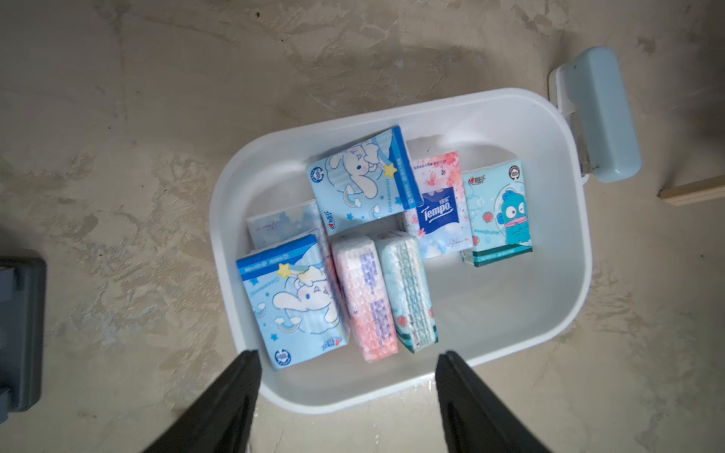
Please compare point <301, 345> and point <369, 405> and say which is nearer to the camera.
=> The closer one is point <301, 345>.
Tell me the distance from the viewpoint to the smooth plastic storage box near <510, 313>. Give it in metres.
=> 0.196 m from the camera.
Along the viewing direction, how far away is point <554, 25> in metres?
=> 0.234 m, roughly.
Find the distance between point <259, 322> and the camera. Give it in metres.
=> The depth is 0.162 m.
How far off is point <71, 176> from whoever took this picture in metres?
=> Maybe 0.188 m.
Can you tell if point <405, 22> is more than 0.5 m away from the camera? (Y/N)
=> N
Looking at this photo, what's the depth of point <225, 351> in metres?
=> It's 0.209 m away.
